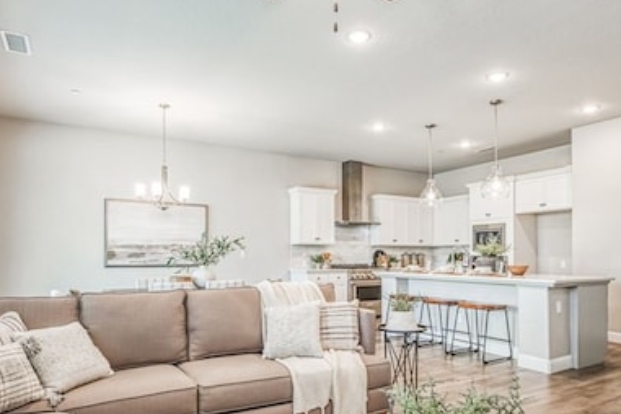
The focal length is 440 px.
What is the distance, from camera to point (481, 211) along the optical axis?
24.5 ft

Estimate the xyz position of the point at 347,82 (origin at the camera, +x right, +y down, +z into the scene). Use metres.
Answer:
(0.36, -1.16, 4.40)

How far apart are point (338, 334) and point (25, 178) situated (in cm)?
466

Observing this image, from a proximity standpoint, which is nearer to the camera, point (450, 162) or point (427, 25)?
point (427, 25)

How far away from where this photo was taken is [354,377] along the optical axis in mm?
2578

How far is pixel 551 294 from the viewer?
4152 mm

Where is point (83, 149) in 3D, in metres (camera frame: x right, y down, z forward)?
(-2.95, -0.71, 5.92)

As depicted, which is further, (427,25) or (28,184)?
(28,184)

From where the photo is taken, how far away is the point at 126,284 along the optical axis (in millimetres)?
6022

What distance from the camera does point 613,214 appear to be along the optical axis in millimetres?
5433

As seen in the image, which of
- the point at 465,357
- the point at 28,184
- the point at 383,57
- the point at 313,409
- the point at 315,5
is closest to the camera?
the point at 313,409

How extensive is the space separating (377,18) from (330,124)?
100 inches

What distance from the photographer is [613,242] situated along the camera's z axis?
5389mm

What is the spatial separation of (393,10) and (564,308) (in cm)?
323

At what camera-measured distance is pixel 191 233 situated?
6431mm

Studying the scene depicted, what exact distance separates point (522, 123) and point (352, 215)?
3.06 m

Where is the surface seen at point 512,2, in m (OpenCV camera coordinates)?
(1.32, -1.30, 3.04)

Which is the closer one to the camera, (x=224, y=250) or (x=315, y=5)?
(x=315, y=5)

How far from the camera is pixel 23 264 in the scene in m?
5.41

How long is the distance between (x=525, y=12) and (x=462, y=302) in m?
2.96

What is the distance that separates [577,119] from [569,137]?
0.85 metres

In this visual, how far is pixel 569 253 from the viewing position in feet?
21.6

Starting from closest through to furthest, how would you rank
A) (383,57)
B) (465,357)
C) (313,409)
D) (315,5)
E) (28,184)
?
(313,409) < (315,5) < (383,57) < (465,357) < (28,184)
